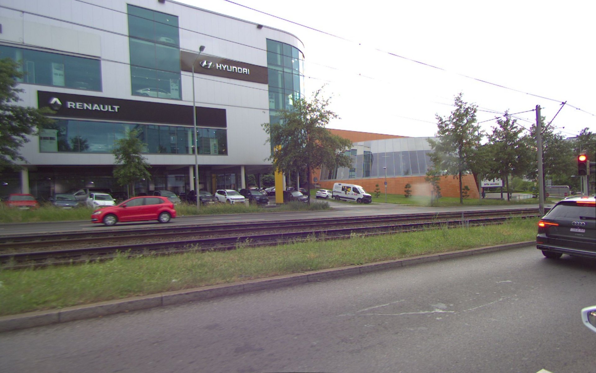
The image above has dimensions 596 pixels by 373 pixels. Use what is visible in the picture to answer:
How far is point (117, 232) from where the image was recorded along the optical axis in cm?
1081

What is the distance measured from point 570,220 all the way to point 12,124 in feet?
84.9

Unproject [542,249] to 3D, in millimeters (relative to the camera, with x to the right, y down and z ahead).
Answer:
(5424, 1304, 6833)

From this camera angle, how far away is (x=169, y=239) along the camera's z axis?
8.62 metres

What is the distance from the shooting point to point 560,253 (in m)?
7.07

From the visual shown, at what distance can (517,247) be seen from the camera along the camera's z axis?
7.92 metres

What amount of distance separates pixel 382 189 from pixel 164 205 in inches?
1859

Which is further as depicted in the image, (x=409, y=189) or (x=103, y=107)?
(x=409, y=189)

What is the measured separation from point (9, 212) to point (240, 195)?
56.4 feet

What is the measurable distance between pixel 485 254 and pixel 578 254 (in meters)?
1.60

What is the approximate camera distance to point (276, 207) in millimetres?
26488

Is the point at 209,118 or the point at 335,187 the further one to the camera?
the point at 335,187

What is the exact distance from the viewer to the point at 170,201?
648 inches

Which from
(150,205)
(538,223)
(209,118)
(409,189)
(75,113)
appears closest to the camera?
(538,223)

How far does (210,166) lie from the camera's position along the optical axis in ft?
143

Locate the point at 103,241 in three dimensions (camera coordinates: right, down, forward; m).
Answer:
(-5.64, 1.46, 8.76)

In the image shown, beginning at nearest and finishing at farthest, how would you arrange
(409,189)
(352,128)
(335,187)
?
1. (335,187)
2. (409,189)
3. (352,128)

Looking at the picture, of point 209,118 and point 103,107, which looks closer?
point 103,107

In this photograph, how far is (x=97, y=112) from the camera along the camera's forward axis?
2866 centimetres

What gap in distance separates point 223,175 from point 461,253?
40573 millimetres

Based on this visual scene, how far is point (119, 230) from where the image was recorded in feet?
36.0

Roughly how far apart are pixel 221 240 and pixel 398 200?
38588 mm

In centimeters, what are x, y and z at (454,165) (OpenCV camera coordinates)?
(2156, -310, 4262)
